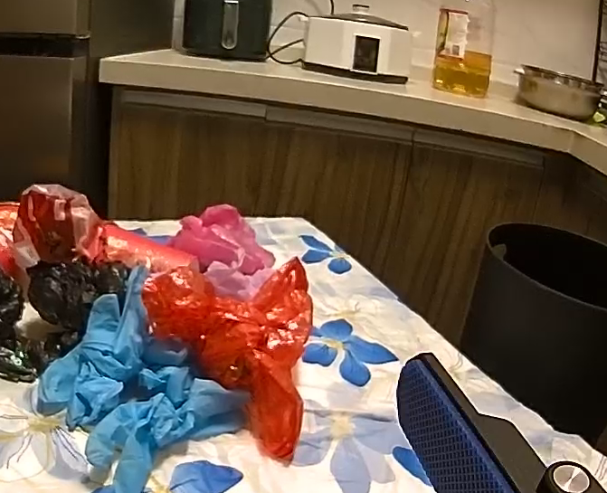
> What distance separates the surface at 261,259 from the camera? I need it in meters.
~0.525 meters.
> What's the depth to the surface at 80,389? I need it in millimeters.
~308 millimeters.
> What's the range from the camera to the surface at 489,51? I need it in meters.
~1.315 meters.
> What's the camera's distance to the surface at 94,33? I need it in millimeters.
~942 millimeters.
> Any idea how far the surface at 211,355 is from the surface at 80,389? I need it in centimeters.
~8.4 centimeters.
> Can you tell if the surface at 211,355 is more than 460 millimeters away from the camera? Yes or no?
No.
